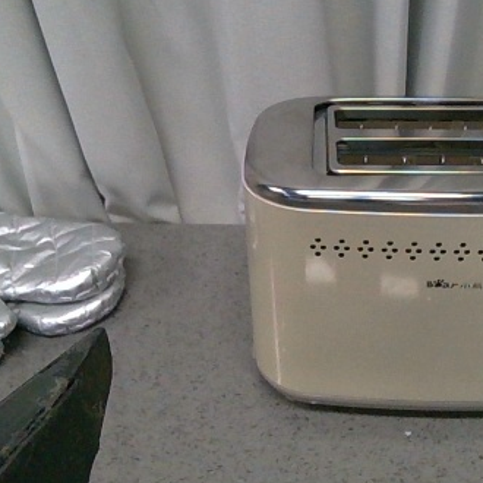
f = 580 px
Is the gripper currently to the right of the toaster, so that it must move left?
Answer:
No.
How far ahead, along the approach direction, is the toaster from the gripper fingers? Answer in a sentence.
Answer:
That'd be 19.9 cm.
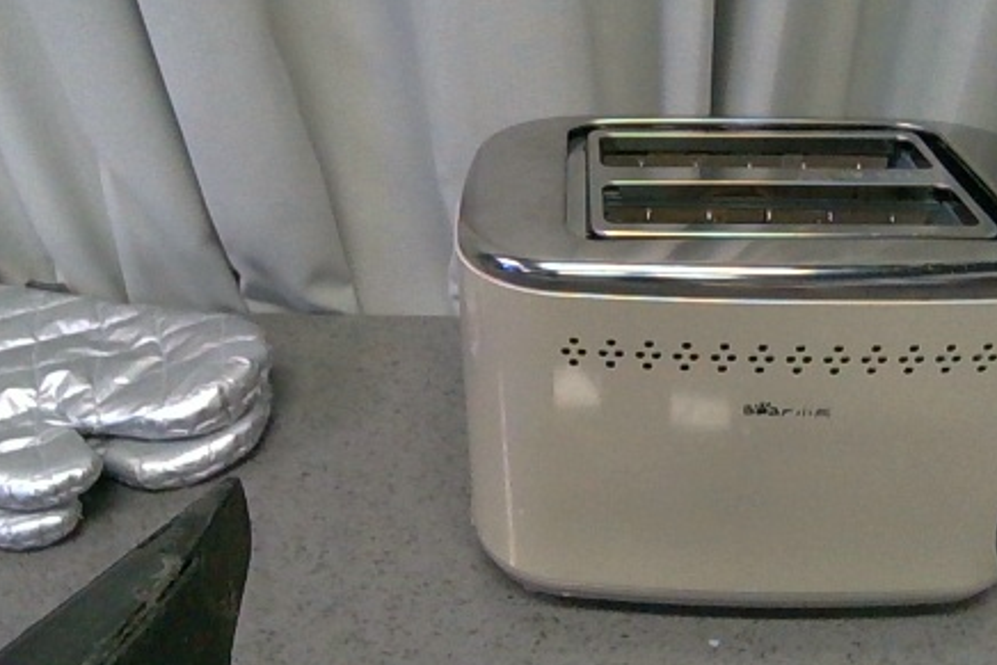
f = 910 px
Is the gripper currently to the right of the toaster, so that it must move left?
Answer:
No.
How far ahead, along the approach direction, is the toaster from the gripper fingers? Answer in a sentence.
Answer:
That'd be 19.9 cm.
